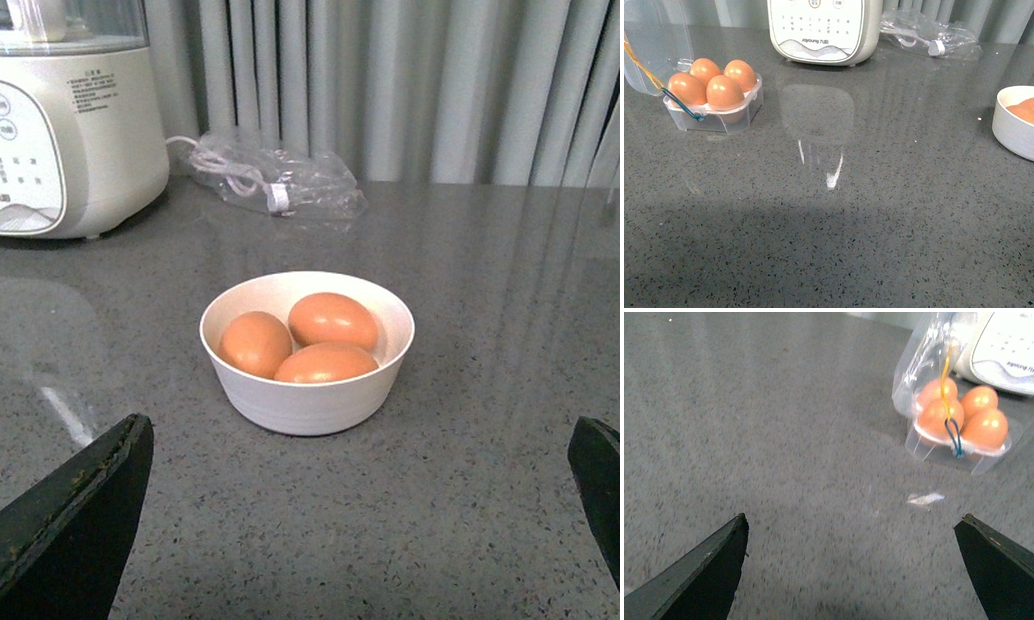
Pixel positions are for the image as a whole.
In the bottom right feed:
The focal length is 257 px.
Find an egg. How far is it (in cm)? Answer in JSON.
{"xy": [986, 427], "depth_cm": 24.4}
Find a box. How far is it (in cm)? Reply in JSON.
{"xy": [931, 448], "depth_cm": 26.0}
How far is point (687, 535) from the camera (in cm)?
17.9
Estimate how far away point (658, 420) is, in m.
0.259
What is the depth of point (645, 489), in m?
0.201
